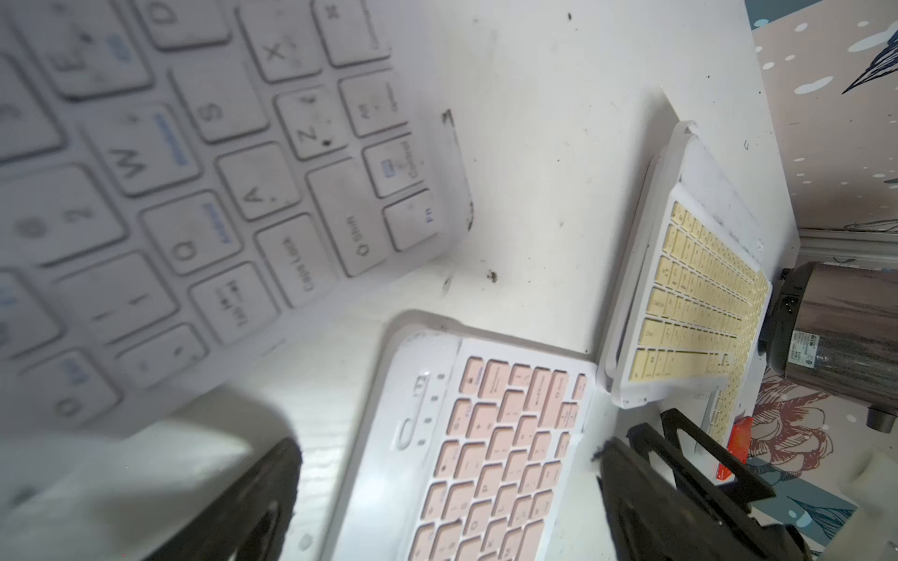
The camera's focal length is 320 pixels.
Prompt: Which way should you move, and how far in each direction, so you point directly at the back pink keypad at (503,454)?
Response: Roughly 1.1 inches to the right and 2.1 inches down.

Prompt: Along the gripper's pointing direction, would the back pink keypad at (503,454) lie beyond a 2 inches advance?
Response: No.

